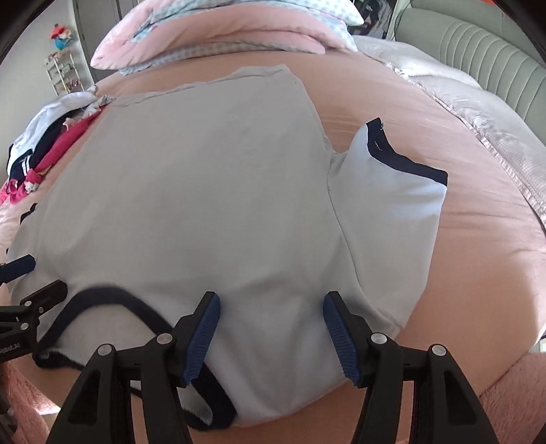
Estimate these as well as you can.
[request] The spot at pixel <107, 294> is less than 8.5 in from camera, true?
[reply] yes
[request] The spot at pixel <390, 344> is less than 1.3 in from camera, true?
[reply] no
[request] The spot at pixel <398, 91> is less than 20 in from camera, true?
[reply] yes
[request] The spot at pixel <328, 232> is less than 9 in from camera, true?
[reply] yes
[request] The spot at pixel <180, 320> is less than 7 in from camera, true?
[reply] yes
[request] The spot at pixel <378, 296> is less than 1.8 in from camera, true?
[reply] no
